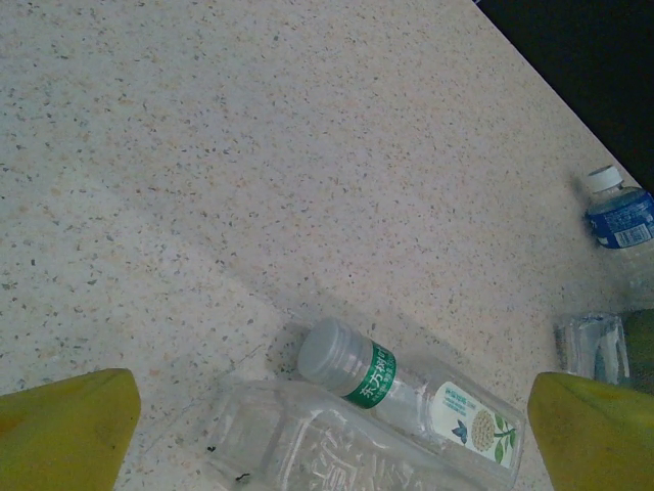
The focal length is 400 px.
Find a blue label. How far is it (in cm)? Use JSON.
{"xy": [623, 227], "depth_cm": 43.9}
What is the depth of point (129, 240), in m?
0.227
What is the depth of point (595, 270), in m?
0.468
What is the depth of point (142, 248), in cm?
23.0
